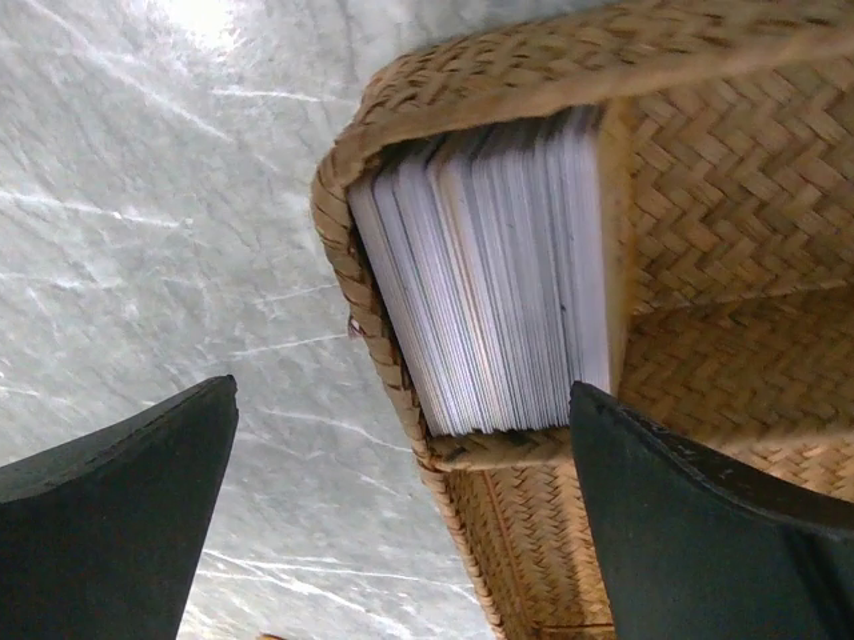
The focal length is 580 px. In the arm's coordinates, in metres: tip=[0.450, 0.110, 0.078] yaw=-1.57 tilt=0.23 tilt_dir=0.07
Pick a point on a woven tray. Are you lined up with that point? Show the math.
Woven tray: at (797, 146)
Going straight down, the gripper lands at: (400, 385)
Offset right in the picture ≈ 0.109 m
Offset up in the picture ≈ 0.047 m
Picture right, in the arm's axes = (cos(yaw), sin(yaw)) = (cos(-1.57), sin(-1.57)) = (0.001, -1.000)
Picture up, in the arm's axes = (-sin(yaw), cos(yaw)) = (1.000, 0.001)
Move = offset right × picture right + offset up × picture up = 0.109 × (0.001, -1.000) + 0.047 × (1.000, 0.001) = (0.047, -0.109) m
New position = tip + move = (0.450, 0.110) + (0.047, -0.109) = (0.497, 0.001) m
Distance to move = √(0.047² + (-0.109)²) = 0.119 m
Lined up (within 0.02 m)? 0.119 ≥ 0.02, so no
